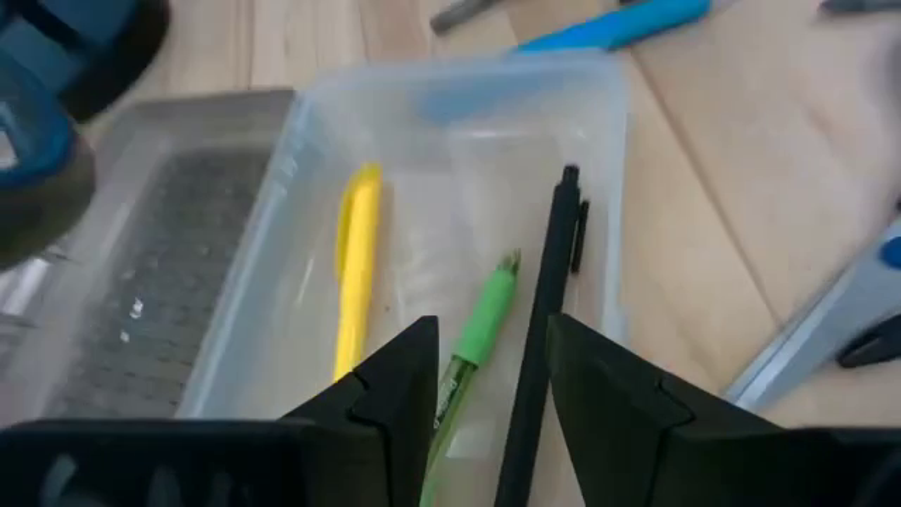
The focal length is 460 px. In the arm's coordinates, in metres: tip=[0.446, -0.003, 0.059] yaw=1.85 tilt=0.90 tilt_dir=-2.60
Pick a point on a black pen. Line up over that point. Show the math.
Black pen: pixel (549, 302)
Spot straight below the gripper: (531, 383)
Offset right in the picture ≈ 0.009 m
Offset up in the picture ≈ 0.027 m
Picture right, in the arm's axes = (cos(yaw), sin(yaw)) = (cos(1.85), sin(1.85)) = (-0.276, 0.961)
Picture up, in the arm's axes = (-sin(yaw), cos(yaw)) = (-0.961, -0.276)
Move = offset right × picture right + offset up × picture up = 0.009 × (-0.276, 0.961) + 0.027 × (-0.961, -0.276) = (-0.028, 0.001) m
Goal = tip + move = (0.446, -0.003) + (-0.028, 0.001) = (0.418, -0.002) m
Length of the move = √((-0.028)² + 0.001²) = 0.028 m
Lined up already (within 0.02 m)? 0.028 ≥ 0.02, so no
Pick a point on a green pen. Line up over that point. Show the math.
Green pen: pixel (486, 320)
Spot straight below the gripper: (531, 383)
Offset right in the picture ≈ -0.014 m
Offset up in the picture ≈ 0.022 m
Picture right, in the arm's axes = (cos(yaw), sin(yaw)) = (cos(1.85), sin(1.85)) = (-0.276, 0.961)
Picture up, in the arm's axes = (-sin(yaw), cos(yaw)) = (-0.961, -0.276)
Move = offset right × picture right + offset up × picture up = -0.014 × (-0.276, 0.961) + 0.022 × (-0.961, -0.276) = (-0.017, -0.020) m
Goal = tip + move = (0.446, -0.003) + (-0.017, -0.020) = (0.429, -0.023) m
Length of the move = √((-0.017)² + (-0.020)²) = 0.026 m
Lined up already (within 0.02 m)? 0.026 ≥ 0.02, so no
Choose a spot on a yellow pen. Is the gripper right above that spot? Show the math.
Yellow pen: pixel (359, 268)
Spot straight below the gripper: (531, 383)
Offset right in the picture ≈ -0.063 m
Offset up in the picture ≈ 0.048 m
Picture right, in the arm's axes = (cos(yaw), sin(yaw)) = (cos(1.85), sin(1.85)) = (-0.276, 0.961)
Picture up, in the arm's axes = (-sin(yaw), cos(yaw)) = (-0.961, -0.276)
Move = offset right × picture right + offset up × picture up = -0.063 × (-0.276, 0.961) + 0.048 × (-0.961, -0.276) = (-0.029, -0.074) m
Goal = tip + move = (0.446, -0.003) + (-0.029, -0.074) = (0.417, -0.077) m
Length of the move = √((-0.029)² + (-0.074)²) = 0.079 m
Lined up (within 0.02 m)? 0.079 ≥ 0.02, so no
